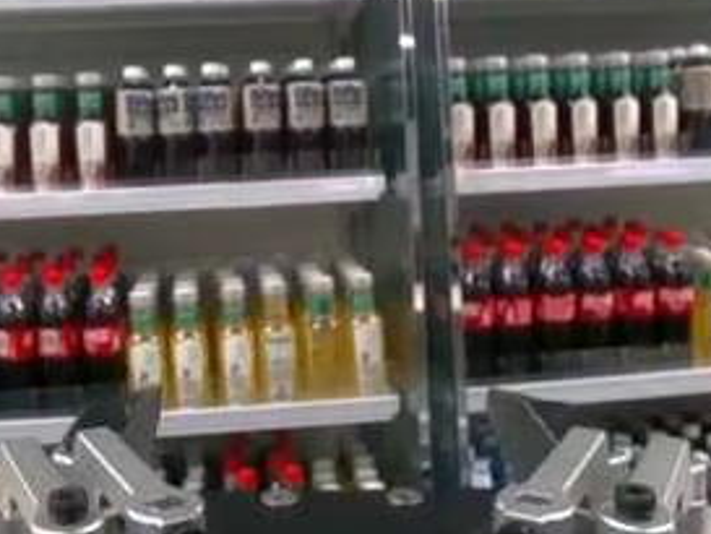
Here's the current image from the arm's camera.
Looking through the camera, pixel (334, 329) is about 1.44 m away.
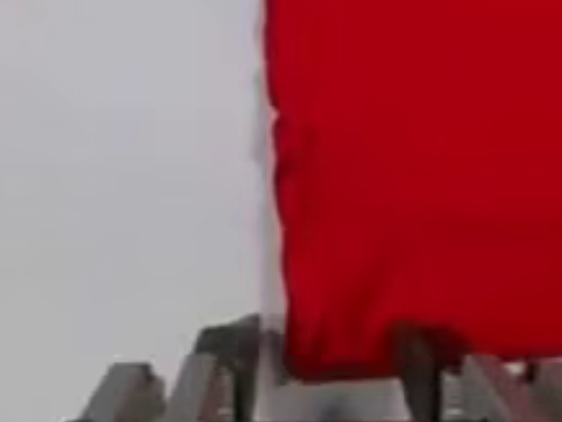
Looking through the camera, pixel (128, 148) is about 0.32 m away.
